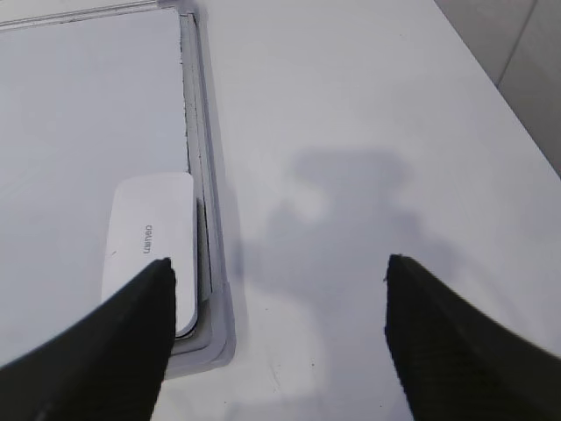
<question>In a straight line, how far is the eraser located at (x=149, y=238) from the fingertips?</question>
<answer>20.7 cm.</answer>
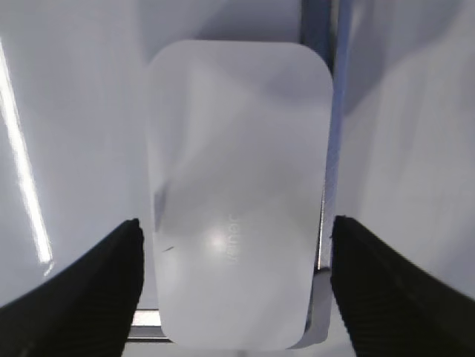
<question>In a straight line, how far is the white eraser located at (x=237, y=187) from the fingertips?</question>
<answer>1.9 cm.</answer>
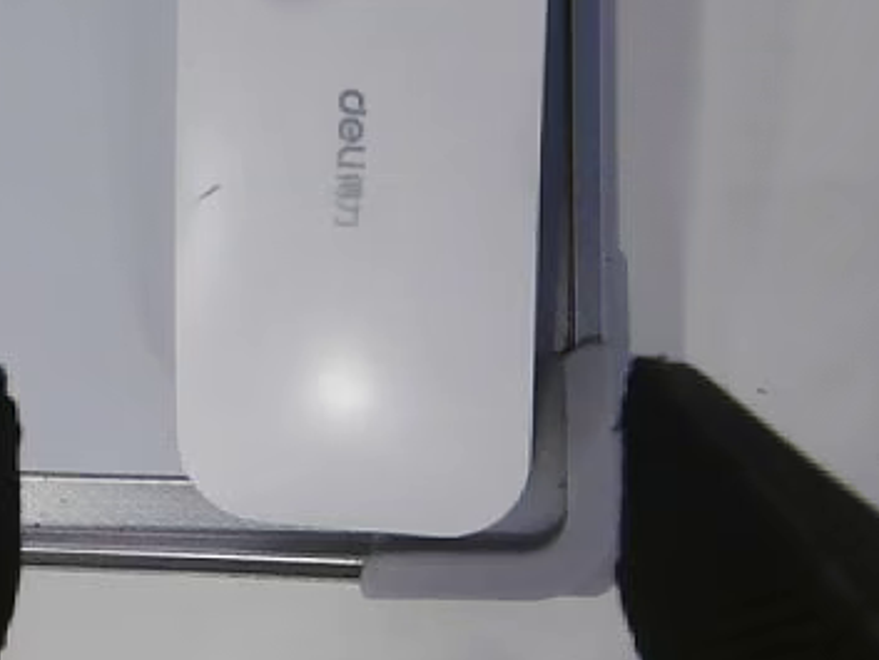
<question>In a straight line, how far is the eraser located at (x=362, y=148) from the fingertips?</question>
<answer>8.7 cm.</answer>
